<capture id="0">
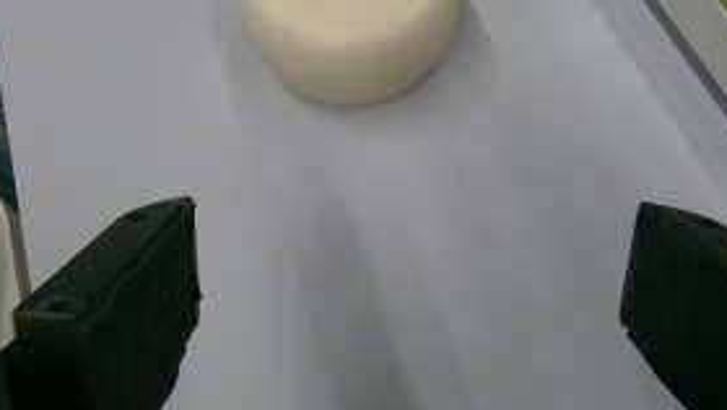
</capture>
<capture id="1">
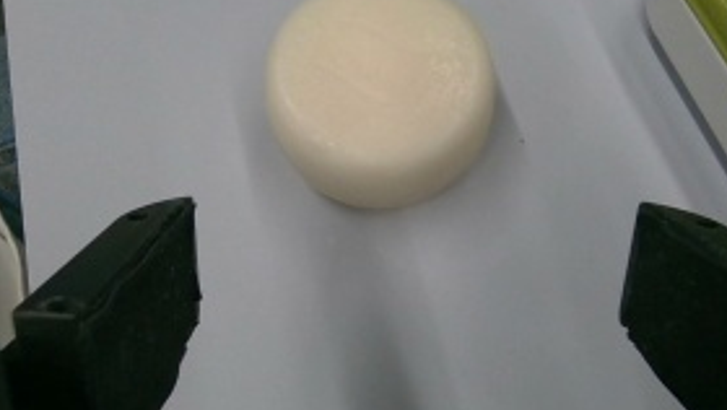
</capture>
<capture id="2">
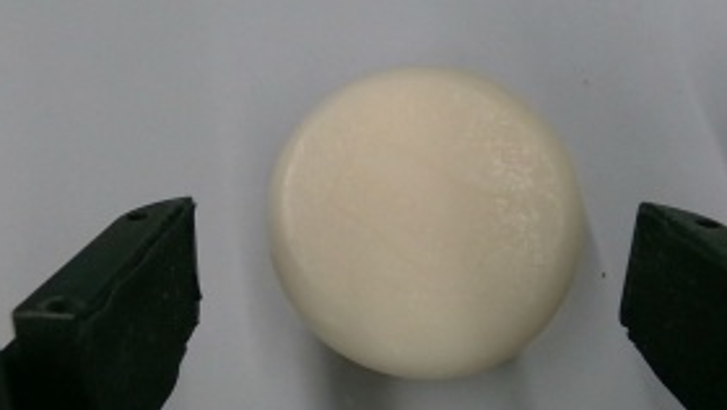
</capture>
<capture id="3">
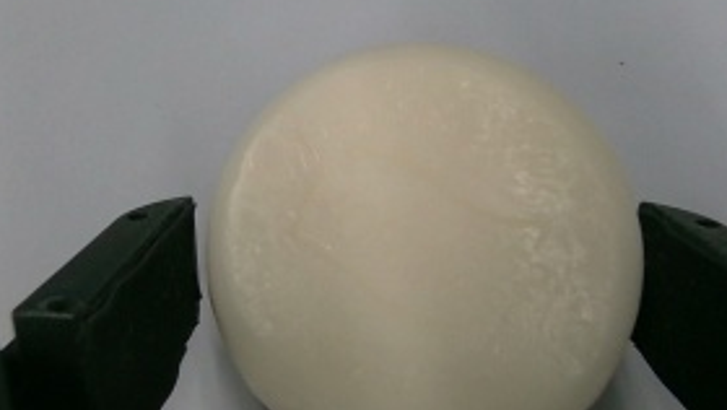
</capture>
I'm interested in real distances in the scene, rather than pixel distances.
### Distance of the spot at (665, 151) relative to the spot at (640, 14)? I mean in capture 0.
5.1 centimeters

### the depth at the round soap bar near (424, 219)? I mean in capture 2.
10.9 centimeters

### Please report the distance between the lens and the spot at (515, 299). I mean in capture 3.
7.6 centimeters

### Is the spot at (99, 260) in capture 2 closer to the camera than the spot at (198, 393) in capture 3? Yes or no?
yes

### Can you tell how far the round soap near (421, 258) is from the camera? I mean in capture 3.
7.7 centimeters

